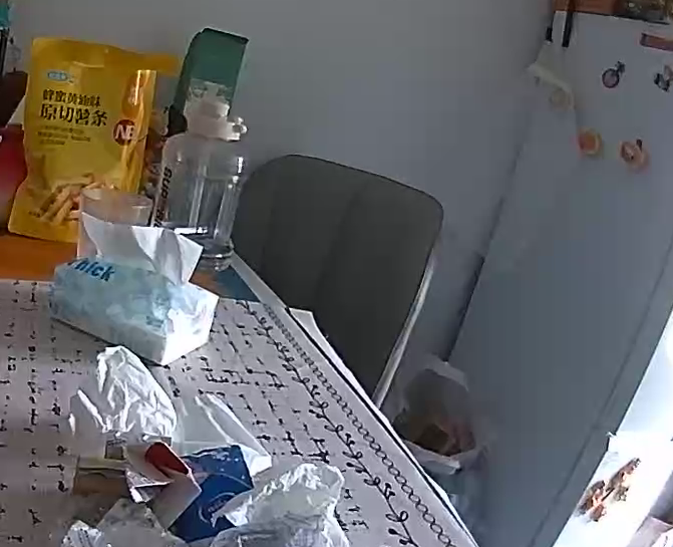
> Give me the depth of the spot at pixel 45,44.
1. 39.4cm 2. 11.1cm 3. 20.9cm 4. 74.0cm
4
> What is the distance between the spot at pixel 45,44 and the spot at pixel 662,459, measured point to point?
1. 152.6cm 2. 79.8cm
1
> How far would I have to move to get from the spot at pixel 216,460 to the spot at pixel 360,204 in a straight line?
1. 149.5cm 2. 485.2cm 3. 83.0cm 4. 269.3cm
3
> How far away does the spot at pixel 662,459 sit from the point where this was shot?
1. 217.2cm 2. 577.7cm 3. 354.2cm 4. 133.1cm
4
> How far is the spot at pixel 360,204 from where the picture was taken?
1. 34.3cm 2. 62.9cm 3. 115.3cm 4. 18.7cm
3
